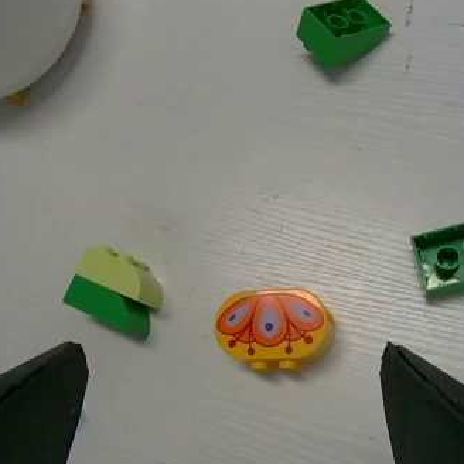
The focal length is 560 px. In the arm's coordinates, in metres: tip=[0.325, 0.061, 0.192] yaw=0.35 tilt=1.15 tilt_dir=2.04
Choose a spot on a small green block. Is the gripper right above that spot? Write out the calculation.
Small green block: pixel (446, 252)
Where the gripper would land: (330, 397)
Gap right in the image ≈ 0.067 m
Gap up in the image ≈ 0.073 m
Image right, in the arm's axes = (cos(yaw), sin(yaw)) = (cos(0.35), sin(0.35)) = (0.939, 0.343)
Image up, in the arm's axes = (-sin(yaw), cos(yaw)) = (-0.343, 0.939)
Move = gap right × image right + gap up × image up = 0.067 × (0.939, 0.343) + 0.073 × (-0.343, 0.939) = (0.038, 0.092) m
New position = tip + move = (0.325, 0.061) + (0.038, 0.092) = (0.363, 0.153) m
Length of the move = √(0.038² + 0.092²) = 0.100 m
Lined up (within 0.02 m)? 0.100 ≥ 0.02, so no
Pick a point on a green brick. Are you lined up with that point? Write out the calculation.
Green brick: pixel (112, 309)
Where the gripper would land: (330, 397)
Gap right in the image ≈ -0.124 m
Gap up in the image ≈ 0.052 m
Image right, in the arm's axes = (cos(yaw), sin(yaw)) = (cos(0.35), sin(0.35)) = (0.939, 0.343)
Image up, in the arm's axes = (-sin(yaw), cos(yaw)) = (-0.343, 0.939)
Move = gap right × image right + gap up × image up = -0.124 × (0.939, 0.343) + 0.052 × (-0.343, 0.939) = (-0.134, 0.006) m
New position = tip + move = (0.325, 0.061) + (-0.134, 0.006) = (0.191, 0.067) m
Length of the move = √((-0.134)² + 0.006²) = 0.134 m
Lined up (within 0.02 m)? 0.134 ≥ 0.02, so no
